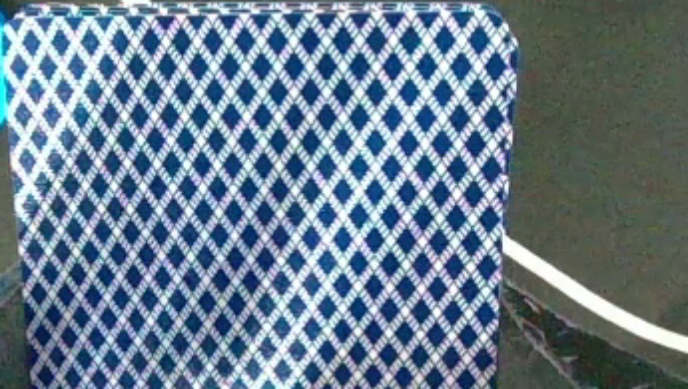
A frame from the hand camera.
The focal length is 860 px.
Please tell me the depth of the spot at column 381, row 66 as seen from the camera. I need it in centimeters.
10.4
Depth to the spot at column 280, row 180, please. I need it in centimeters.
10.8
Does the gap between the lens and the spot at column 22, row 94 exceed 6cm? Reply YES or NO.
YES
